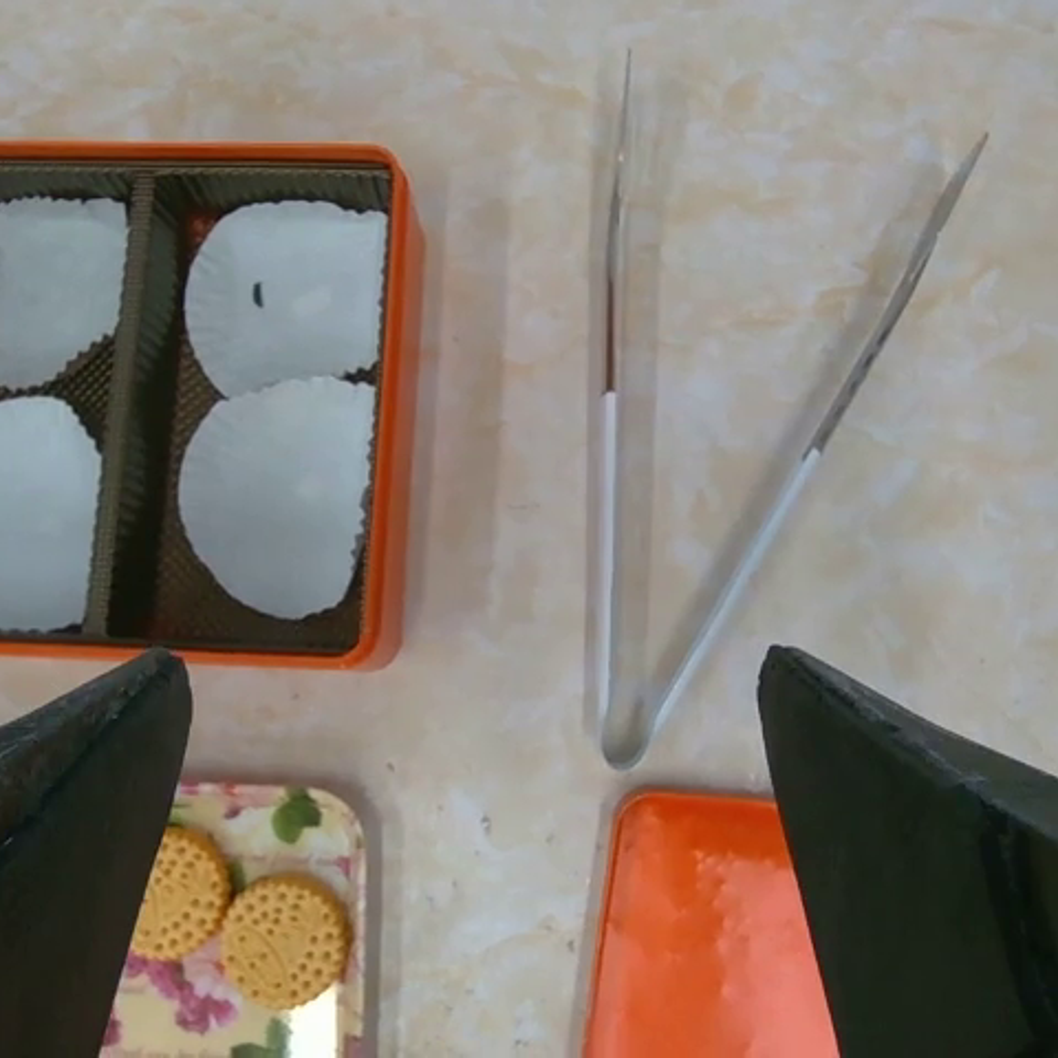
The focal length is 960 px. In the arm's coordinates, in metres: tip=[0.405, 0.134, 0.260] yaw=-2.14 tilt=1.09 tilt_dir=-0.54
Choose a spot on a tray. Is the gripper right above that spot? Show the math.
Tray: pixel (287, 827)
Going straight down, the gripper lands at: (521, 720)
Gap right in the image ≈ -0.093 m
Gap up in the image ≈ -0.042 m
Image right, in the arm's axes = (cos(yaw), sin(yaw)) = (cos(-2.14), sin(-2.14)) = (-0.539, -0.842)
Image up, in the arm's axes = (-sin(yaw), cos(yaw)) = (0.842, -0.539)
Move = gap right × image right + gap up × image up = -0.093 × (-0.539, -0.842) + (-0.042) × (0.842, -0.539) = (0.015, 0.101) m
Target = tip + move = (0.405, 0.134) + (0.015, 0.101) = (0.420, 0.235) m
Distance to move = √(0.015² + 0.101²) = 0.102 m
Lined up (within 0.02 m)? 0.102 ≥ 0.02, so no
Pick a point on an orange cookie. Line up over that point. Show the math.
Orange cookie: pixel (287, 920)
Going straight down, the gripper lands at: (521, 720)
Gap right in the image ≈ -0.090 m
Gap up in the image ≈ -0.075 m
Image right, in the arm's axes = (cos(yaw), sin(yaw)) = (cos(-2.14), sin(-2.14)) = (-0.539, -0.842)
Image up, in the arm's axes = (-sin(yaw), cos(yaw)) = (0.842, -0.539)
Move = gap right × image right + gap up × image up = -0.090 × (-0.539, -0.842) + (-0.075) × (0.842, -0.539) = (-0.015, 0.116) m
Target = tip + move = (0.405, 0.134) + (-0.015, 0.116) = (0.390, 0.250) m
Distance to move = √((-0.015)² + 0.116²) = 0.117 m
Lined up before moving (within 0.02 m)? 0.117 ≥ 0.02, so no
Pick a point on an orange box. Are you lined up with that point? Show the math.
Orange box: pixel (20, 164)
Going straight down, the gripper lands at: (521, 720)
Gap right in the image ≈ -0.202 m
Gap up in the image ≈ 0.220 m
Image right, in the arm's axes = (cos(yaw), sin(yaw)) = (cos(-2.14), sin(-2.14)) = (-0.539, -0.842)
Image up, in the arm's axes = (-sin(yaw), cos(yaw)) = (0.842, -0.539)
Move = gap right × image right + gap up × image up = -0.202 × (-0.539, -0.842) + 0.220 × (0.842, -0.539) = (0.294, 0.052) m
Target = tip + move = (0.405, 0.134) + (0.294, 0.052) = (0.699, 0.186) m
Distance to move = √(0.294² + 0.052²) = 0.299 m
Lined up (within 0.02 m)? 0.299 ≥ 0.02, so no
